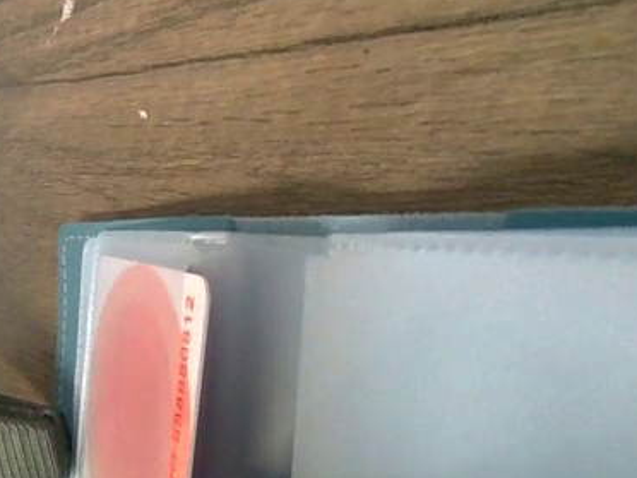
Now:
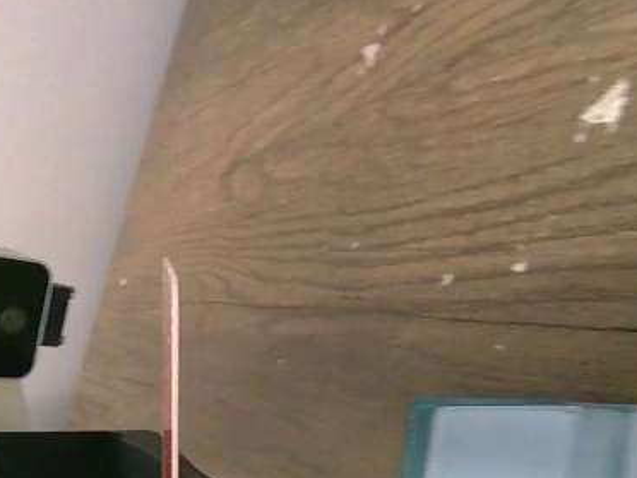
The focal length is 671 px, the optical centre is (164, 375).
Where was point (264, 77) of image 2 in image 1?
out of view
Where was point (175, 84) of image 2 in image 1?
out of view
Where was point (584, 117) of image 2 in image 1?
out of view
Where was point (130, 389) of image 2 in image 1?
out of view
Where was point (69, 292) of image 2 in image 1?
moved
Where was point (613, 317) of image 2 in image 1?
[305, 21]
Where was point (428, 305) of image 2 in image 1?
[47, 62]
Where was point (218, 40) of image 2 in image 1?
out of view
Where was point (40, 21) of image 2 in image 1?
out of view
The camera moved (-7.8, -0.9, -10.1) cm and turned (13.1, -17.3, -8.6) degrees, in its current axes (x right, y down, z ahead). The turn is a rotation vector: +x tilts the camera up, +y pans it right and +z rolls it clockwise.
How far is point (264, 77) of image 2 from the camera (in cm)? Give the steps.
Same point in image 1: out of view, so can't triangulate
Estimated depth ≈ 47.3 cm
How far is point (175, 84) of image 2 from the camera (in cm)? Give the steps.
Same point in image 1: out of view, so can't triangulate
Estimated depth ≈ 64.5 cm
